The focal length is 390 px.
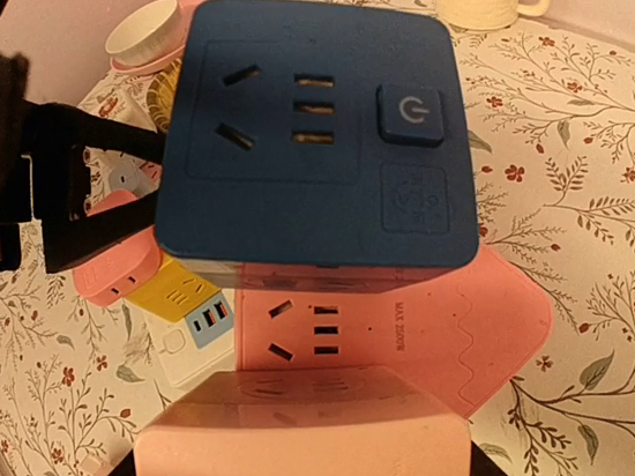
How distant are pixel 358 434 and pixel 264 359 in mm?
65

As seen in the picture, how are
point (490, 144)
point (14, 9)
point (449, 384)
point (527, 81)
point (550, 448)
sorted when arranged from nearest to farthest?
point (449, 384) < point (550, 448) < point (490, 144) < point (527, 81) < point (14, 9)

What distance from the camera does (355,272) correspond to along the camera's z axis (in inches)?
2.86

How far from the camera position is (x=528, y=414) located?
20.4 cm

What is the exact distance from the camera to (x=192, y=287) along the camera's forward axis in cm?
24.3

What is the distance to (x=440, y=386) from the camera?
0.388 feet

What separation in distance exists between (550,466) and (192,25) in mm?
274

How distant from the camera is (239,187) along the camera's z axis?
0.07 m

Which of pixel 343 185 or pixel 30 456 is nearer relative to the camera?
pixel 343 185

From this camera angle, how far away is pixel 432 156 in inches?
2.75

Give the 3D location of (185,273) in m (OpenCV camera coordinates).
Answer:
(-0.080, 0.021, 0.229)

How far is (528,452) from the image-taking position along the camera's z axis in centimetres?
19.3

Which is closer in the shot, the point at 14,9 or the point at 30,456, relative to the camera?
the point at 30,456

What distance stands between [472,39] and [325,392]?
408 mm

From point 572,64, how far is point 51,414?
61.3cm

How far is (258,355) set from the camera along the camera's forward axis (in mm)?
118

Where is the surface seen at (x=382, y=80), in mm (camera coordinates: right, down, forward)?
(13, -31, 72)

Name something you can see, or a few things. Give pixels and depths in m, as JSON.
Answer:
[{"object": "pink block", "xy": [299, 444], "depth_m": 0.057}]
